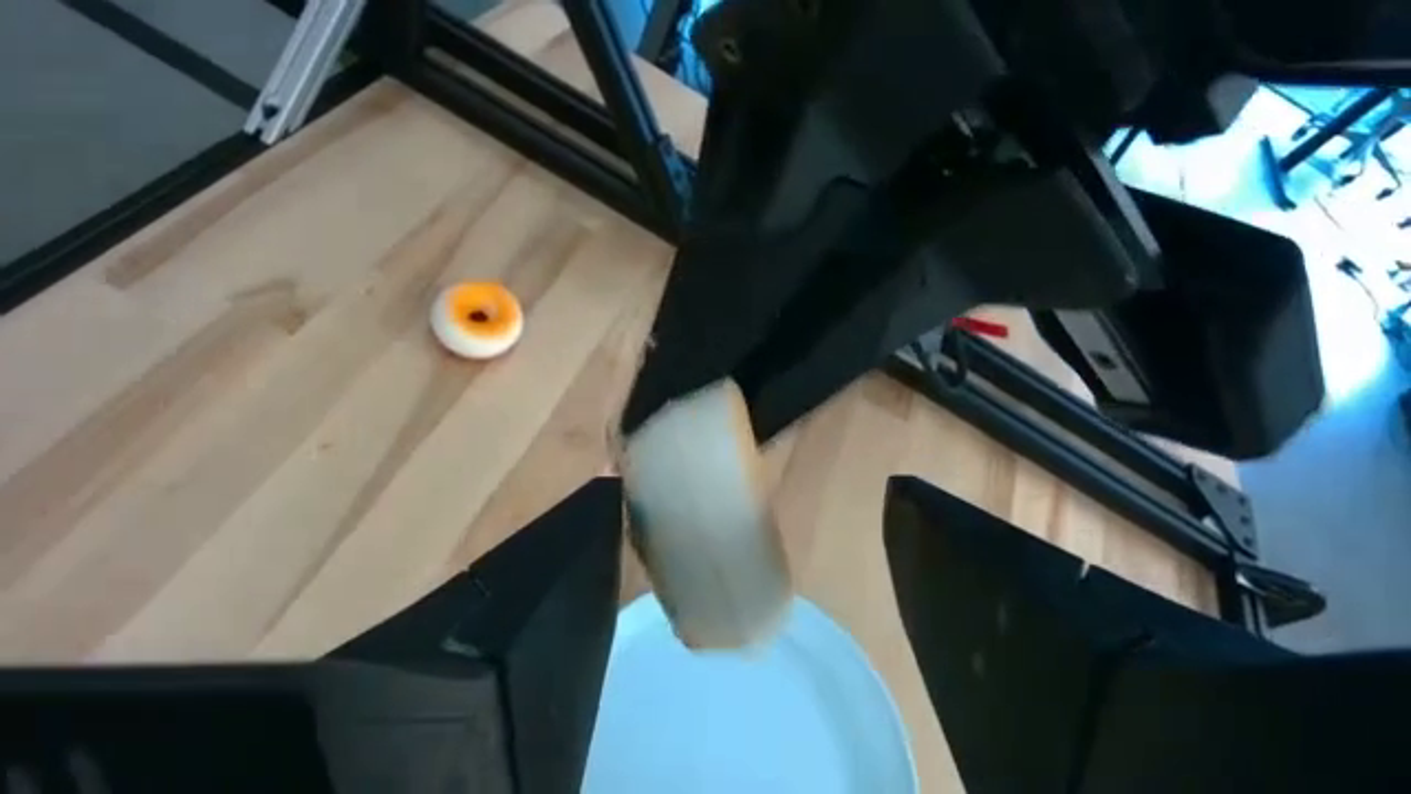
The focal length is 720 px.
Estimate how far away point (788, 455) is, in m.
0.46
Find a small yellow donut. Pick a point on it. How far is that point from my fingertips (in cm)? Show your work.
Where the fingertips would meet: pixel (774, 518), depth ≈ 10.9 cm
Small yellow donut: pixel (477, 316), depth ≈ 40.9 cm
Ahead = object depth - fingertip depth = 40.9 - 10.9 = 30.0 cm
Right of the fingertips ≈ -14.0 cm
Down from the fingertips ≈ -6.4 cm
Straight-line distance = √(ahead² + right² + down²) = √(30.0² + (-14.0)² + (-6.4)²) = 33.7 cm
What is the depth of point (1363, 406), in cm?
280.3
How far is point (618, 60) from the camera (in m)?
0.43
